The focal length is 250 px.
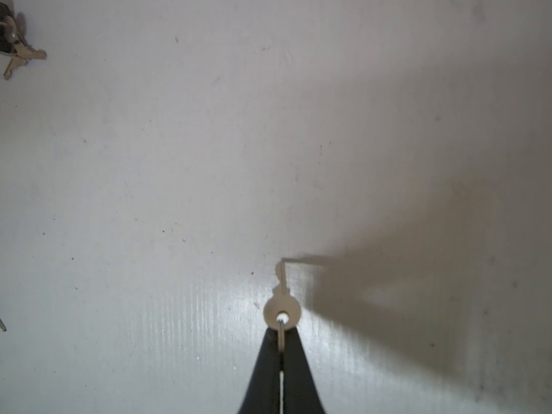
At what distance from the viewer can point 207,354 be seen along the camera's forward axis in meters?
0.141

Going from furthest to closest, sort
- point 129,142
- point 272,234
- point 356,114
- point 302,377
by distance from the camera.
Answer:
point 129,142 → point 272,234 → point 356,114 → point 302,377

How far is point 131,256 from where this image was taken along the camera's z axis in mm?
158

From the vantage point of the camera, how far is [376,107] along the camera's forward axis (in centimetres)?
8.9

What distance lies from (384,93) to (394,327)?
0.085 metres

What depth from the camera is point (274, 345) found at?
0.086 meters

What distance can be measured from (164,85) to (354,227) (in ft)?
0.388

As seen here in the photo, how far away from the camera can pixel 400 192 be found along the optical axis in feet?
0.293

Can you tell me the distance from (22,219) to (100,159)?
0.406 feet

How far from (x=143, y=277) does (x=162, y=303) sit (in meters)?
0.020

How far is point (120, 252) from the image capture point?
0.163 meters

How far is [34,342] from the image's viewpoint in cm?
23.2

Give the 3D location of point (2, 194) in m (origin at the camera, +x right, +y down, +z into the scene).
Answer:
(-0.246, -0.011, 0.227)

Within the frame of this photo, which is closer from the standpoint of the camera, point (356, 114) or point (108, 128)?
point (356, 114)

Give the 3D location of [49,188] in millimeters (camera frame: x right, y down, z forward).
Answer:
(-173, -13, 192)

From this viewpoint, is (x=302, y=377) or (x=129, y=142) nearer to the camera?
(x=302, y=377)

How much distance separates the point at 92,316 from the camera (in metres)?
0.185

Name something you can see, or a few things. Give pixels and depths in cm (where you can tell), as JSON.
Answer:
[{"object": "table", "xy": [151, 176], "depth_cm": 14.2}, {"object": "ring", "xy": [281, 340]}]
